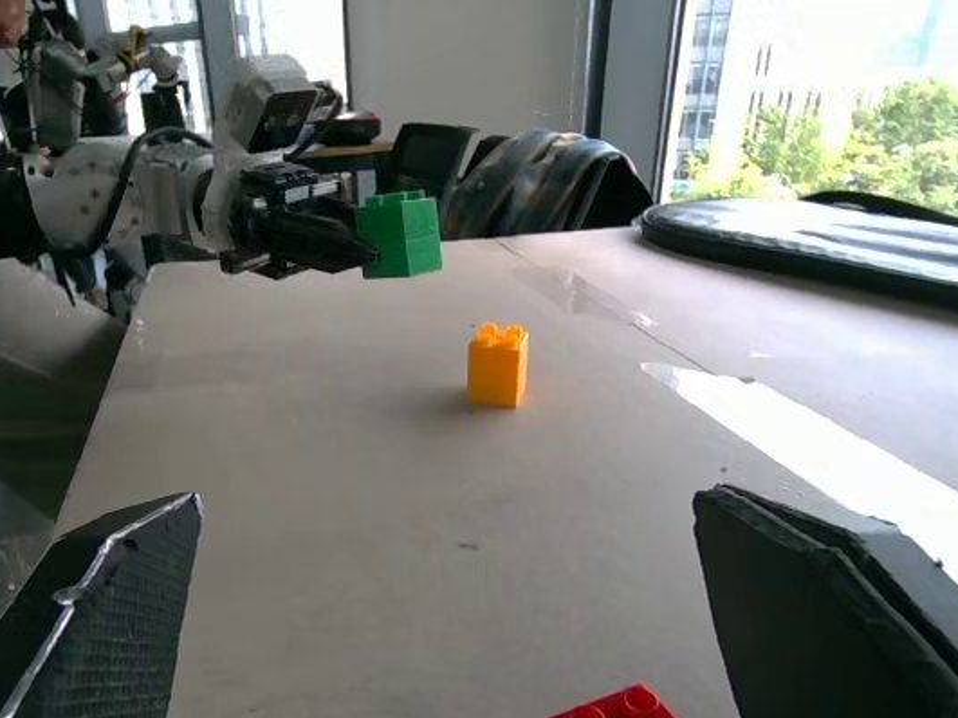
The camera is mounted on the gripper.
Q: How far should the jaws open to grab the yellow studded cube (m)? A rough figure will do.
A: about 0.03 m
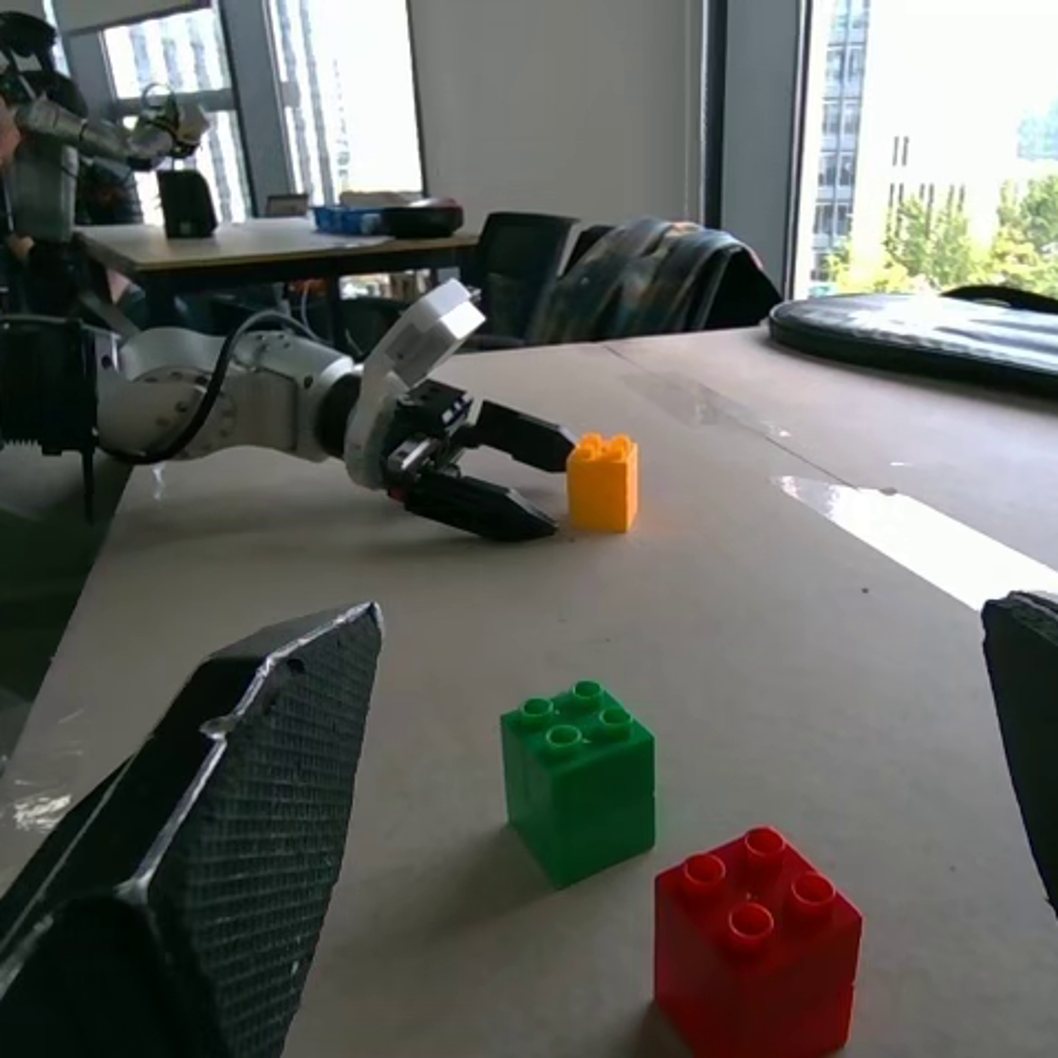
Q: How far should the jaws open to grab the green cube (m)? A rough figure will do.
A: about 0.04 m
